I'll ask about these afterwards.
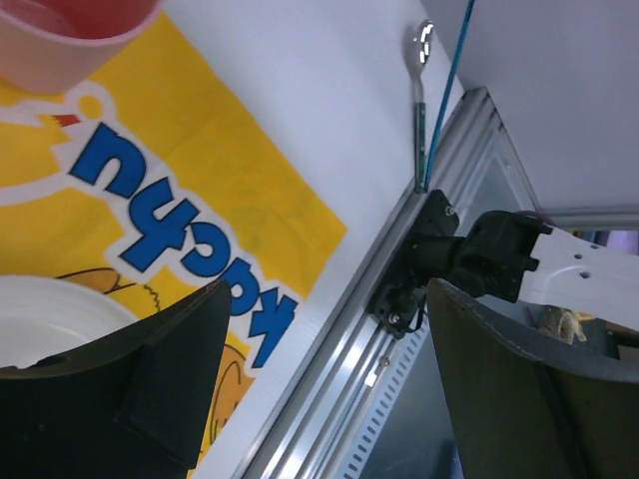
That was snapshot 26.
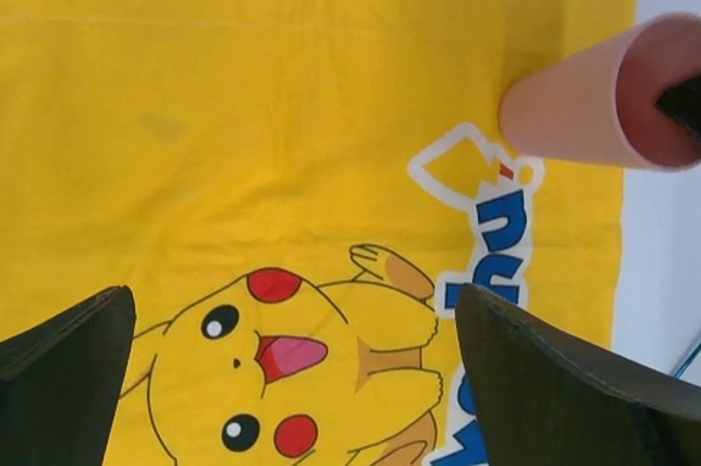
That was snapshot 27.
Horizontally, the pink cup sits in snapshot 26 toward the left.
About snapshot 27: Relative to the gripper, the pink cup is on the right.
